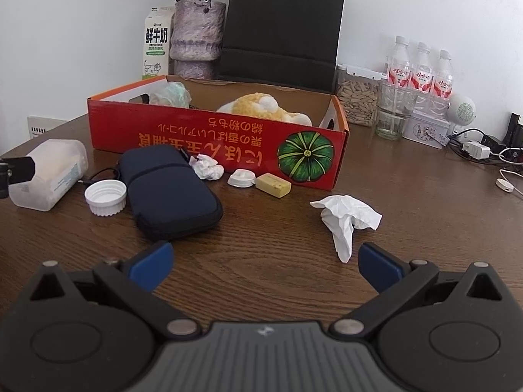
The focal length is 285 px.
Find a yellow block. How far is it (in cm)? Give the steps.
Position in the image: (274, 186)
Opposite edges: (255, 177), (288, 192)
Size in pixels = √((288 − 255)² + (192 − 177)²) = 36 px
True size ≈ 3.7 cm
Distance from the camera = focal length × true size ÷ size in pixels = 285 × 3.7 ÷ 36 = 29.3 cm
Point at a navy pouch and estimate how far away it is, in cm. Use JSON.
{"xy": [168, 193], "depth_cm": 21.5}
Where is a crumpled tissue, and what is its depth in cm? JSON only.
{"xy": [345, 215], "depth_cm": 22.2}
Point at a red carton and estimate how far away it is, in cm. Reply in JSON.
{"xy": [220, 145], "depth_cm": 29.8}
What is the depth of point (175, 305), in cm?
15.4
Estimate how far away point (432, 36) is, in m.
0.553
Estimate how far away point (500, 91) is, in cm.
55.6
